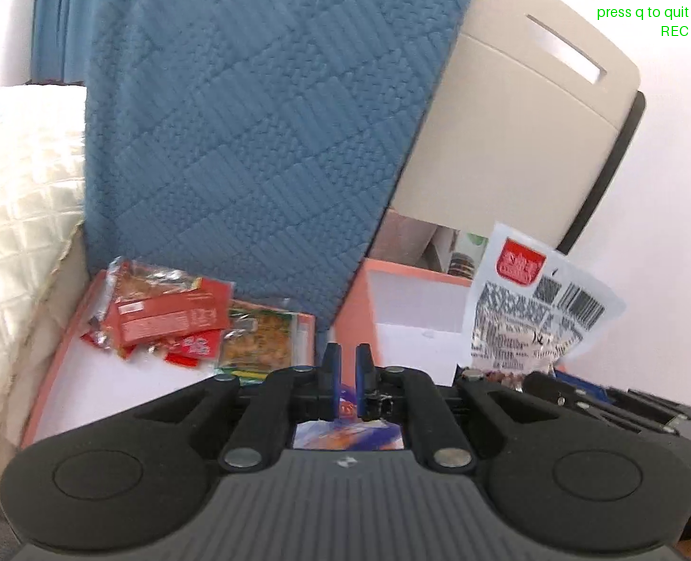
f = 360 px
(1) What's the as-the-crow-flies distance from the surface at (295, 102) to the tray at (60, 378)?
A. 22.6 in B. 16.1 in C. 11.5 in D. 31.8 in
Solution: B.
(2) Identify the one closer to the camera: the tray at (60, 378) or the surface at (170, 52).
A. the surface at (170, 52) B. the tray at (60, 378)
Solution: A.
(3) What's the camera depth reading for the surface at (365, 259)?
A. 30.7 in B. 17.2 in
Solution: B.
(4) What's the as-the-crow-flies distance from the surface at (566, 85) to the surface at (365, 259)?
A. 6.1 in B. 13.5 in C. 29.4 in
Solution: B.
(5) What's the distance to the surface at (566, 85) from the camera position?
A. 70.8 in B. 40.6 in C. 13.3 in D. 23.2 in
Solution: C.
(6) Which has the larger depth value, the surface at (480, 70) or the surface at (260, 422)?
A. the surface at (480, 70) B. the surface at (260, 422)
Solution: A.
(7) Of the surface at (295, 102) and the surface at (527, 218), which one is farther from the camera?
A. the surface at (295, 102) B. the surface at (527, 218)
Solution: B.
